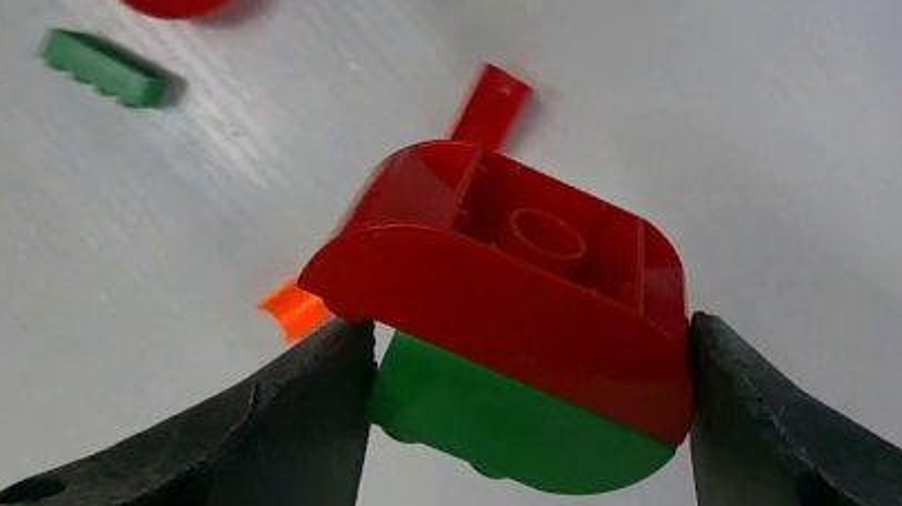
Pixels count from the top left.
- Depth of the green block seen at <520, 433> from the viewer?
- 136 mm
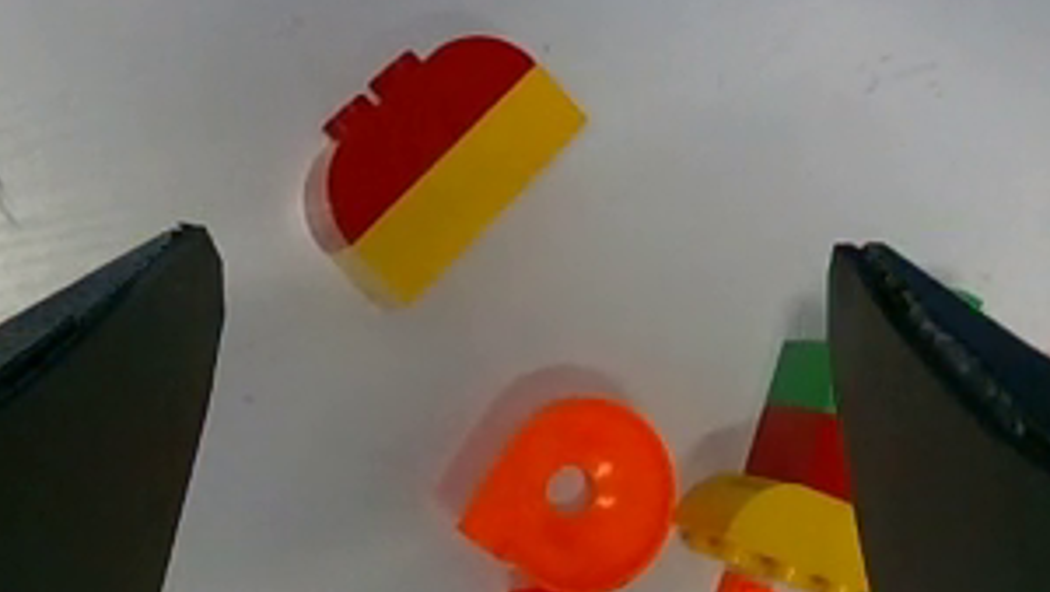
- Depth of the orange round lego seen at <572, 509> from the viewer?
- 343 mm
